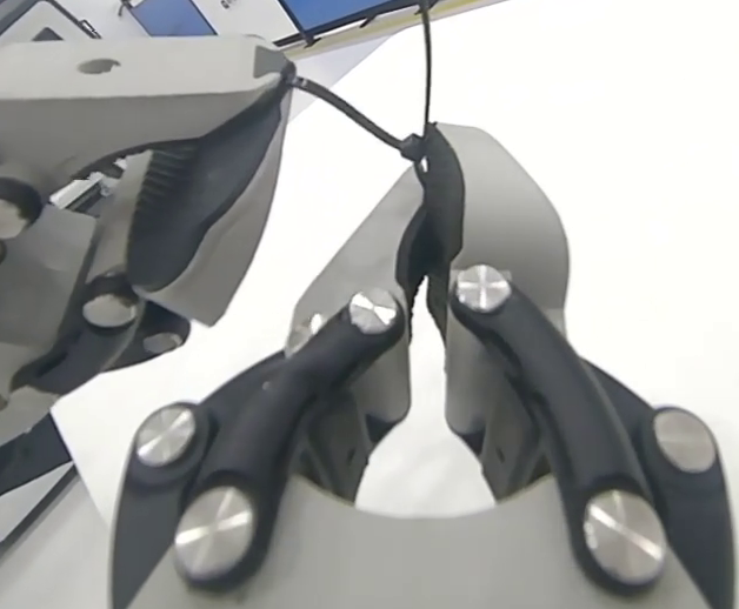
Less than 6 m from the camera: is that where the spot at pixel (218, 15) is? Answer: yes
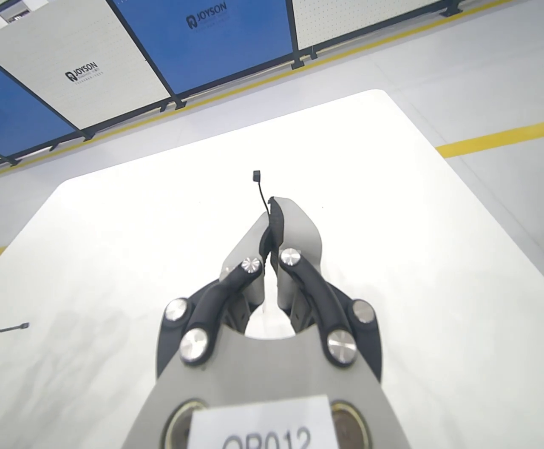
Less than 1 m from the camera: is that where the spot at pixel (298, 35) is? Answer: no
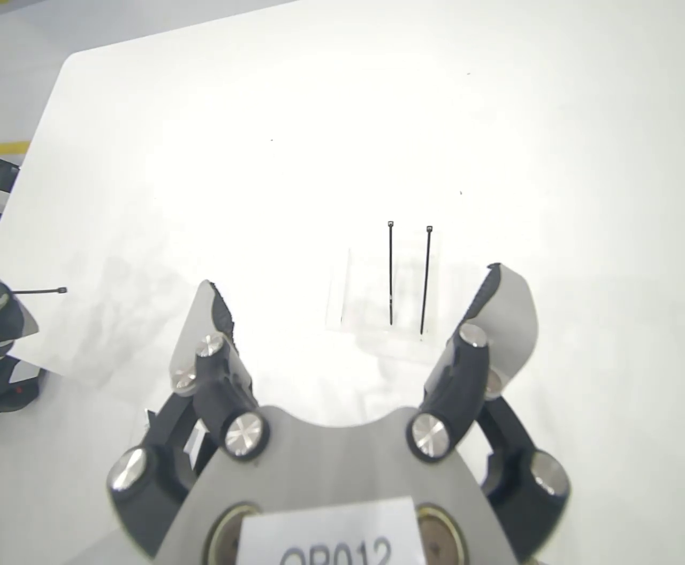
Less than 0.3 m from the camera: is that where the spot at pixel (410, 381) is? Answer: yes
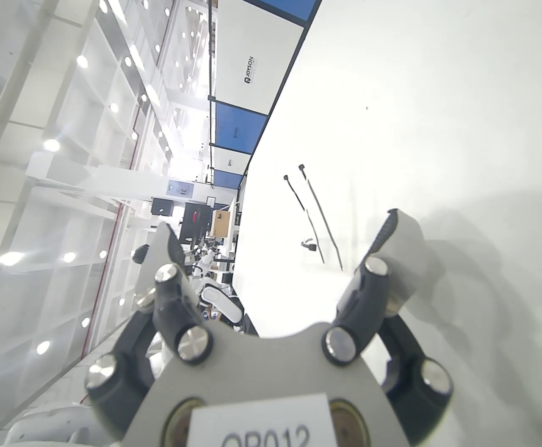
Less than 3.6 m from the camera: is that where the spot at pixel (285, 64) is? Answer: yes
